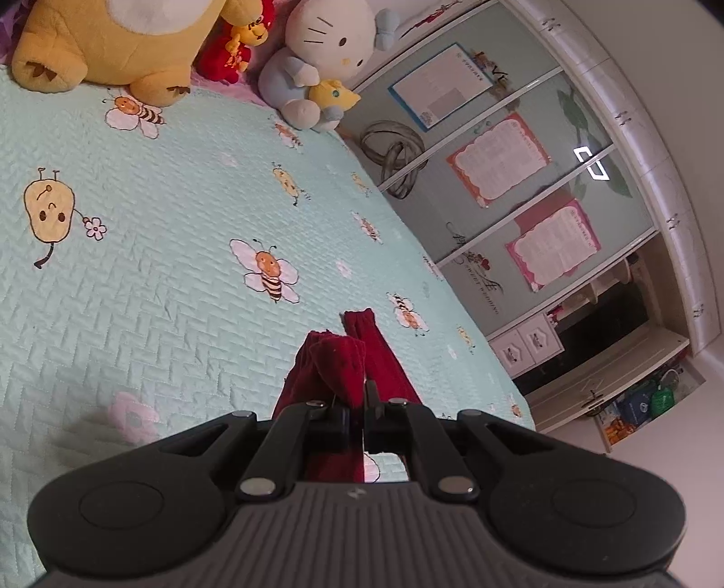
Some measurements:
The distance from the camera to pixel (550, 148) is 1.88 meters.
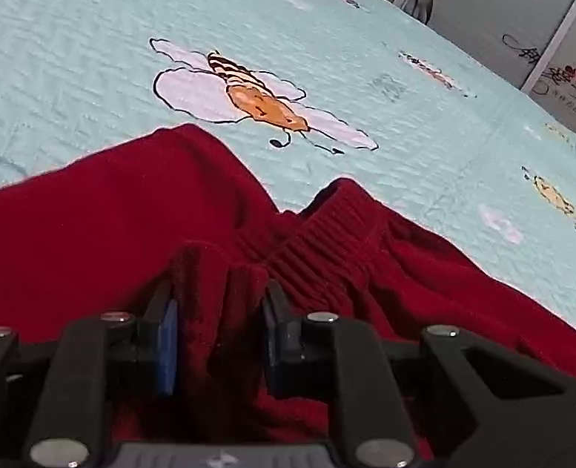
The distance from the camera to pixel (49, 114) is 0.26 meters.
